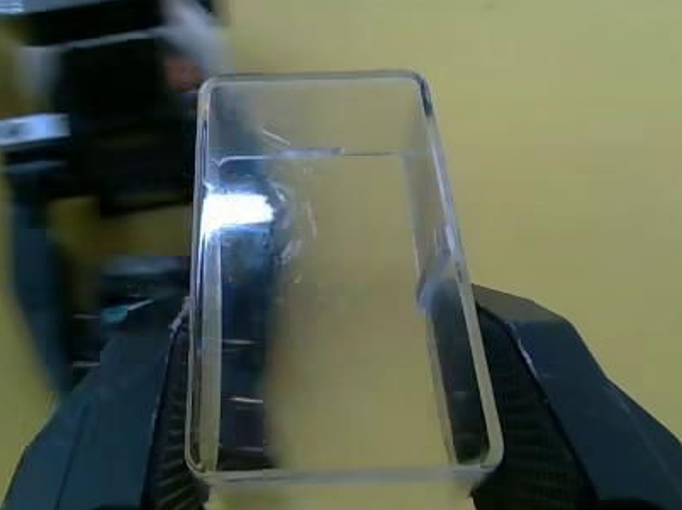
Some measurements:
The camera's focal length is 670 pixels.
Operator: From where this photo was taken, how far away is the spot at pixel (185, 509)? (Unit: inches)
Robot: Roughly 2.8 in.
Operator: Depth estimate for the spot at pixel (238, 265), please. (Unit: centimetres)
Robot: It's roughly 9.7 cm from the lens.
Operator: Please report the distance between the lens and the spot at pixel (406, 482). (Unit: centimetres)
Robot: Close to 7.3 cm.
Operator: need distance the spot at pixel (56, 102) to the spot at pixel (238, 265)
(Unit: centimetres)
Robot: Estimated: 11.3 cm.
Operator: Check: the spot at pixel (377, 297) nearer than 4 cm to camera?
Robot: No.
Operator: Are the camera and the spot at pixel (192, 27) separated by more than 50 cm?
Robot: No.
